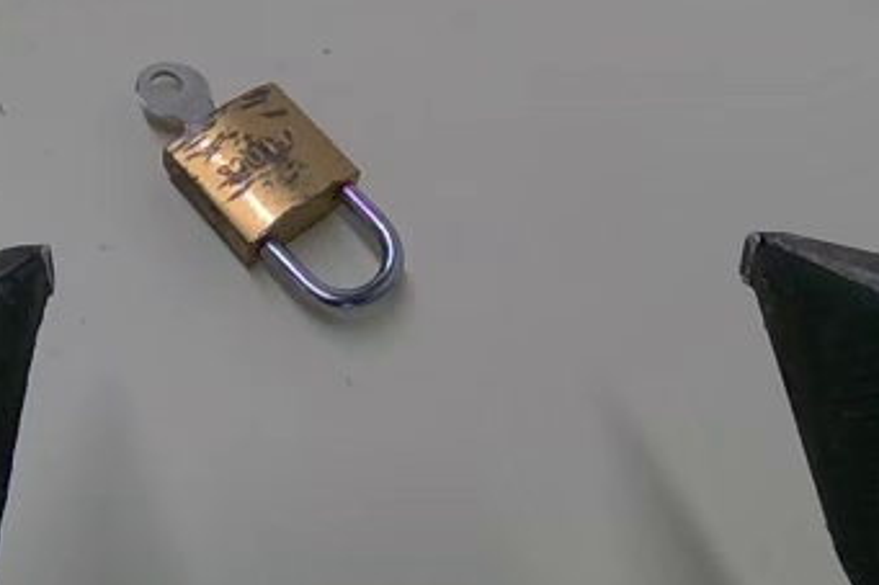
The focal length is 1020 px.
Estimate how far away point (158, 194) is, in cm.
17.0
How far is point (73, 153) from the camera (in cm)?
17.2
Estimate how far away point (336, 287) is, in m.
0.166
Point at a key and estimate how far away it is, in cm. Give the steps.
Location: (171, 96)
Edge pixels: (140, 97), (212, 97)
Apparent span = 212 - 140 = 72 px
Actual span: about 1.3 cm
Depth = focal length * actual span / apparent span = 1020 * 1.3 / 72 = 18.4 cm
